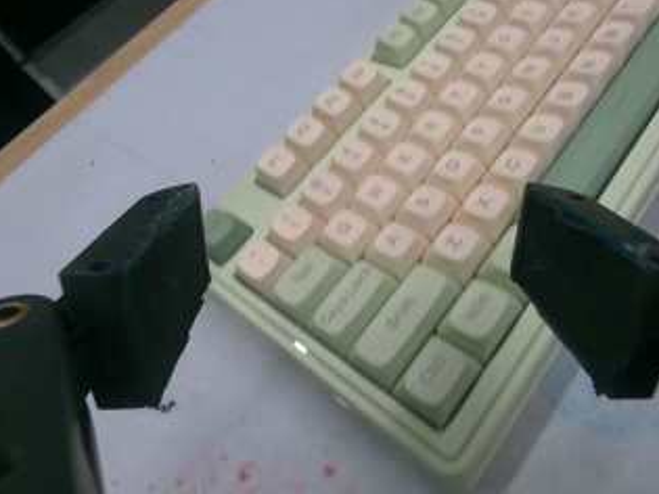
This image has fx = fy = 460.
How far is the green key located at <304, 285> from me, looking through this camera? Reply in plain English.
Judging by eye, the green key located at <304, 285> is 15.9 cm from the camera.

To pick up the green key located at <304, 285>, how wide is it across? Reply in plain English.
The green key located at <304, 285> is approximately 1.7 cm in width.

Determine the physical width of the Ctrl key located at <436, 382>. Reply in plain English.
Side to side, the width of the Ctrl key located at <436, 382> is about 1.7 cm.

